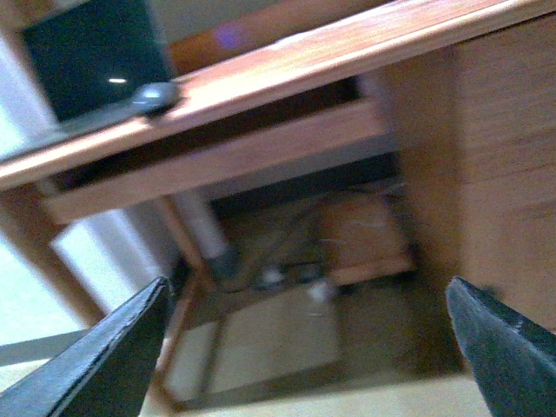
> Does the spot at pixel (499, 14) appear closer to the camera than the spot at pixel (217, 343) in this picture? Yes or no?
yes
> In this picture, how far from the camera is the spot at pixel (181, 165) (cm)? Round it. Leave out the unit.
47
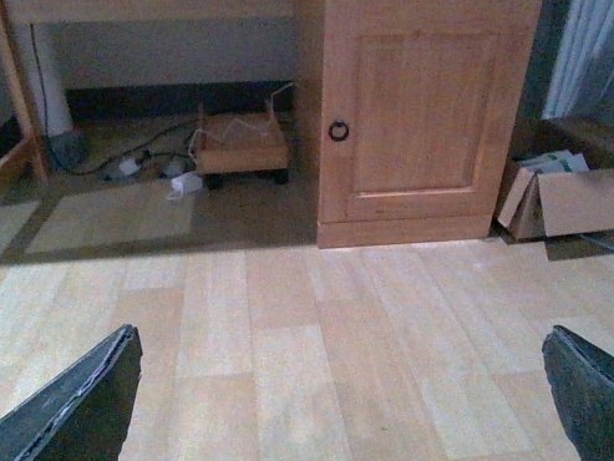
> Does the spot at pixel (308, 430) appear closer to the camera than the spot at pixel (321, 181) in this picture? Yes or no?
yes
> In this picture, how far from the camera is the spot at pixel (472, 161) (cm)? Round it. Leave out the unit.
105
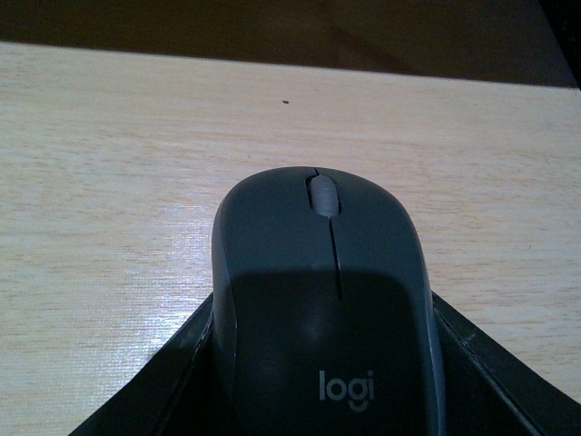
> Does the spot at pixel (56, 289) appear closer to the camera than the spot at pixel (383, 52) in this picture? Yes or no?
yes
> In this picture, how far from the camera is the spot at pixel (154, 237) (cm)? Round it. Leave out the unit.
11
